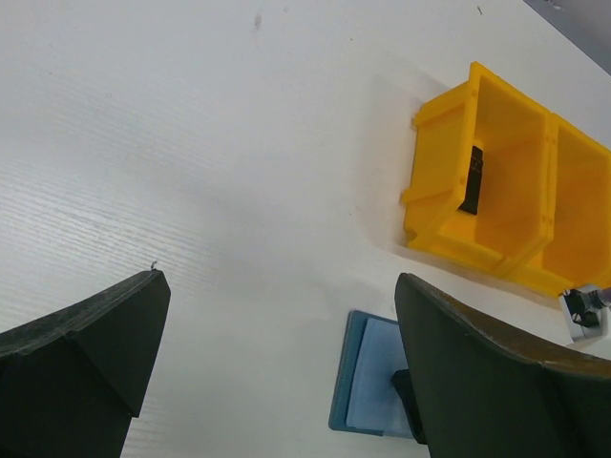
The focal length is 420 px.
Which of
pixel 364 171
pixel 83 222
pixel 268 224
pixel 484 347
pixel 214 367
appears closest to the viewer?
pixel 484 347

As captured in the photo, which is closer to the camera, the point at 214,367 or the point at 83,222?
the point at 83,222

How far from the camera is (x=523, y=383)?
66 millimetres

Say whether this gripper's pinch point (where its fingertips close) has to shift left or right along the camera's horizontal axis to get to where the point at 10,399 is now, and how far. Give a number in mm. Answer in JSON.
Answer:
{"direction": "left", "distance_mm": 40}

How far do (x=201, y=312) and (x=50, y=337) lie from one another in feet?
0.777

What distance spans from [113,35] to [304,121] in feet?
0.560

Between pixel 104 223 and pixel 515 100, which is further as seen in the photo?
pixel 515 100

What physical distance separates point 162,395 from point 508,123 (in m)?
0.423

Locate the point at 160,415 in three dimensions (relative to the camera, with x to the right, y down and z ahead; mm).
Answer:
(-103, 133, 289)

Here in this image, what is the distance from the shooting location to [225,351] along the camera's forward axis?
31.8cm

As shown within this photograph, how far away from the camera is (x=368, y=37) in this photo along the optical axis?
43.8 centimetres

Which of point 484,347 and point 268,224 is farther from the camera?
point 268,224

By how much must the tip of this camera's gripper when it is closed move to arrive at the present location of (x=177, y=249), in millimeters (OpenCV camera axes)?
(-89, -3, 164)

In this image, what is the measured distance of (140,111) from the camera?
1.036ft

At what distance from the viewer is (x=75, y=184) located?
287mm

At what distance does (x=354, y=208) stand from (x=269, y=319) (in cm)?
13.4

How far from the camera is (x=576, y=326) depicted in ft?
0.933

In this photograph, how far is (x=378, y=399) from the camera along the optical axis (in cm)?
37.2

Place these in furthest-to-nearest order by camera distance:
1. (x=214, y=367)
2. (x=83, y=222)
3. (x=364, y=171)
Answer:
1. (x=364, y=171)
2. (x=214, y=367)
3. (x=83, y=222)

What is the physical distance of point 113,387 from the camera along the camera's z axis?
10.4cm

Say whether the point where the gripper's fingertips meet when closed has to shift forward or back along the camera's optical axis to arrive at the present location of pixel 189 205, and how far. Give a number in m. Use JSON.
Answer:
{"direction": "forward", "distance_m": 0.173}

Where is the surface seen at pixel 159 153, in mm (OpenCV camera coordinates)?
(-113, -59, 318)

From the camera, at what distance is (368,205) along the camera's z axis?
405mm

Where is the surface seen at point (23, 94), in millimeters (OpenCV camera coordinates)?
(-196, -93, 279)

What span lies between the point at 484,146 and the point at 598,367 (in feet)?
1.526

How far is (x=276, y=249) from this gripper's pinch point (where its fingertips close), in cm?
20.3

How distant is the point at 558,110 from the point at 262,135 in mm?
462
